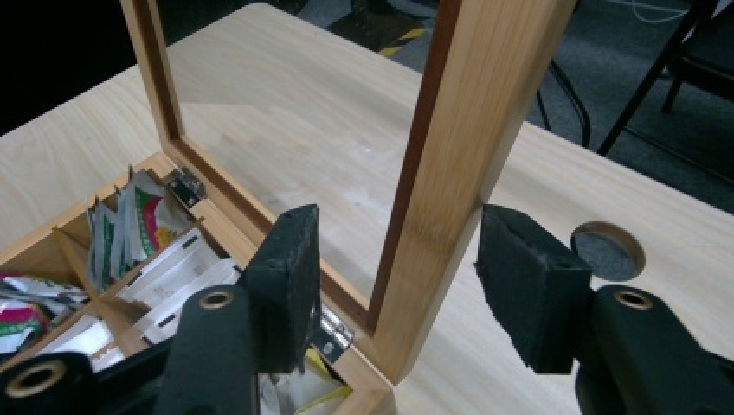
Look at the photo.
Depth reading at point 686,137 in millimetres? Format: JSON
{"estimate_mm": 1093}

Point 90,313 and point 523,128: which is further from the camera? Format: JSON
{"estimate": "point 523,128"}

So how far away from us is point 570,94 in this picture in millimetres? Format: JSON
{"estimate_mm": 1260}

Looking at this photo, what's the depth of point 412,388 in millimetres? Format: JSON
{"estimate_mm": 233}

If I'm looking through this camera, how far away is point 73,280 in millimetres? Format: JSON
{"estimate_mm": 259}

How far does the camera sit from point 480,163 in millimetres? Format: JSON
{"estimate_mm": 91}

So how far is point 523,128 from point 412,388 in millimetres? Format: JSON
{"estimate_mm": 250}

